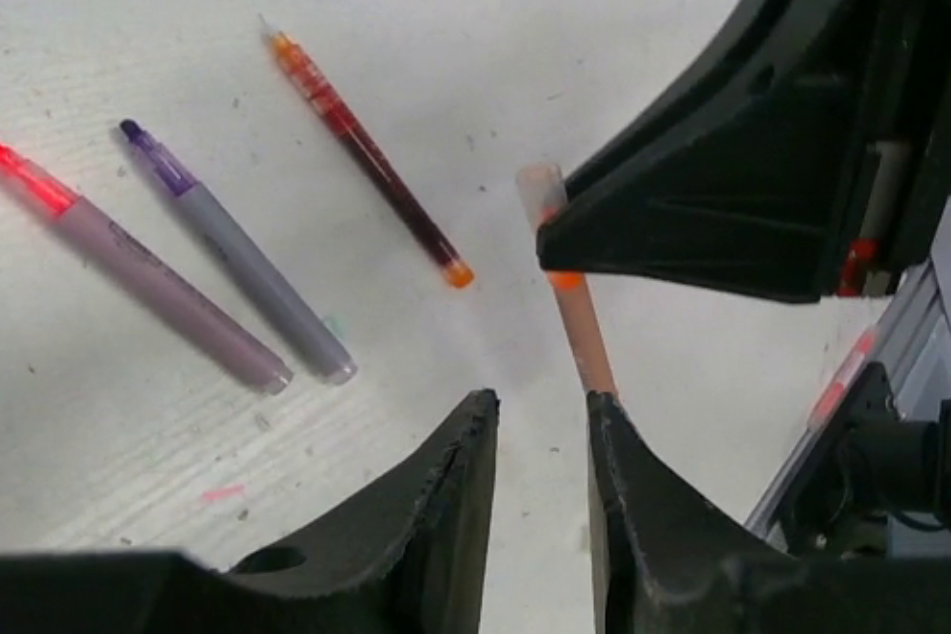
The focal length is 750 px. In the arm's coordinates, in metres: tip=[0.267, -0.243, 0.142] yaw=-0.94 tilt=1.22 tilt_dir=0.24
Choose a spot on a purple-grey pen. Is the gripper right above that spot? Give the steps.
Purple-grey pen: pixel (77, 219)
Going straight down, the gripper lands at: (251, 410)
Error right in the picture ≈ -0.056 m
Error up in the picture ≈ 0.050 m
Picture right, in the arm's axes = (cos(yaw), sin(yaw)) = (cos(-0.94), sin(-0.94)) = (0.590, -0.808)
Picture up, in the arm's axes = (-sin(yaw), cos(yaw)) = (0.808, 0.590)
Move = error right · picture right + error up · picture up = -0.056 · (0.590, -0.808) + 0.050 · (0.808, 0.590) = (0.007, 0.075) m
New position = tip + move = (0.267, -0.243) + (0.007, 0.075) = (0.274, -0.168) m
Distance to move = √(0.007² + 0.075²) = 0.075 m
Lined up (within 0.02 m)? 0.075 ≥ 0.02, so no
